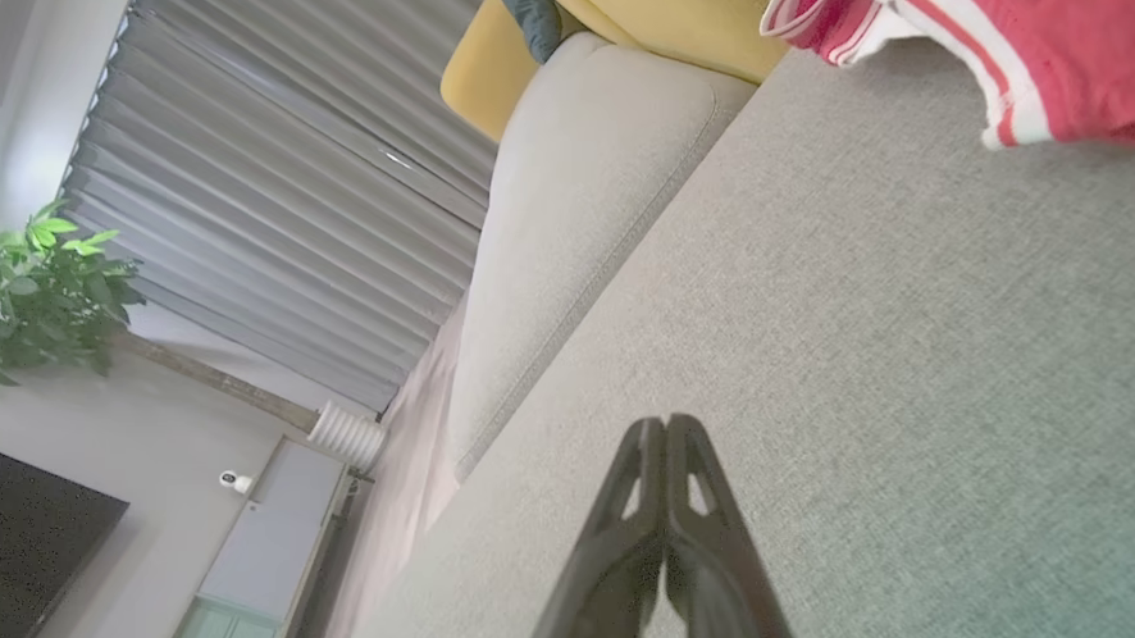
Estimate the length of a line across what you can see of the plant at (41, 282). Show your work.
Physical size ≈ 64.7 cm
Edge pixels: (21, 232), (77, 368)
Size in the image = √((77 − 21)² + (368 − 232)²) = 147 px
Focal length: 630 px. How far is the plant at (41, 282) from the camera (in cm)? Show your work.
Depth = focal length × physical size / size in the image = 630 × 64.7 / 147 = 277.3 cm
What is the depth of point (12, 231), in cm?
285.9
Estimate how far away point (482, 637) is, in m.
0.316
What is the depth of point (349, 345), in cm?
412.0
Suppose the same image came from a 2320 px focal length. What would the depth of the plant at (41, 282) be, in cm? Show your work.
Depth = focal length × physical size / size in the image = 2320 × 64.7 / 147 = 1021.1 cm
